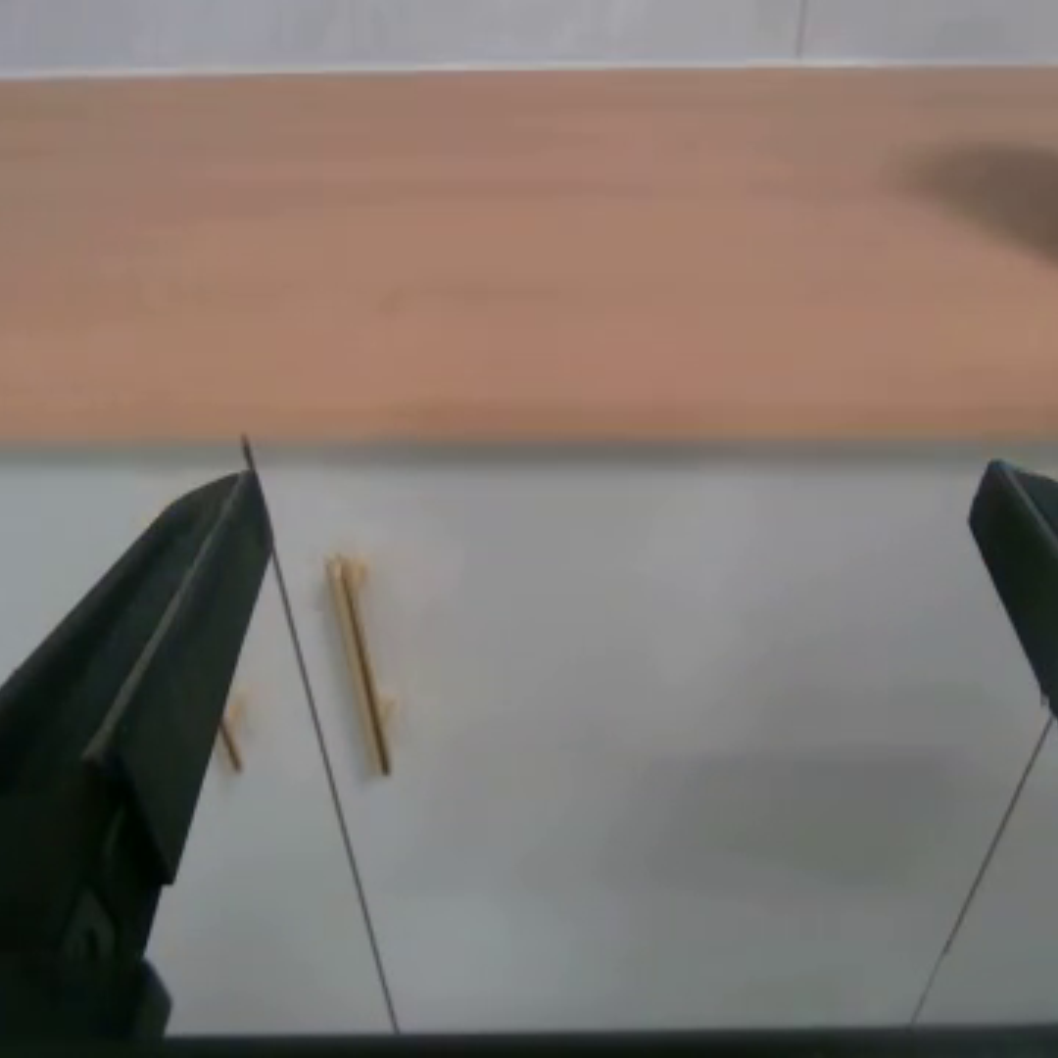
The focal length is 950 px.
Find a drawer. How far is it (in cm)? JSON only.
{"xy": [697, 665], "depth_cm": 47.5}
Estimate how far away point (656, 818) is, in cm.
57.2
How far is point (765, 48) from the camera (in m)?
0.840
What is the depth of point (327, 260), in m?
0.498
